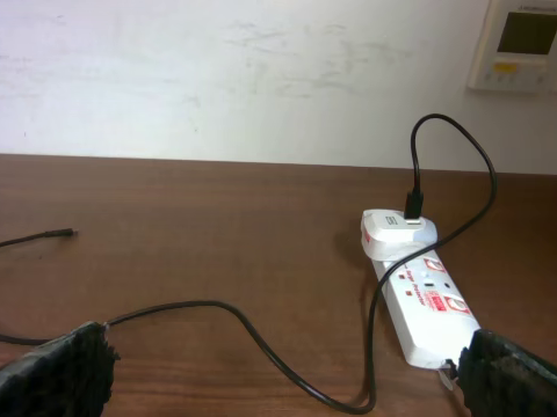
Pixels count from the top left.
The gripper needs to line up with the white adapter @ (436, 324); what side-to-side move does that take, in cm? Right: 11.6 cm
How deep is the white adapter @ (436, 324) relative to the fingertips, in the gripper's pointing direction, in cm? 16.3 cm
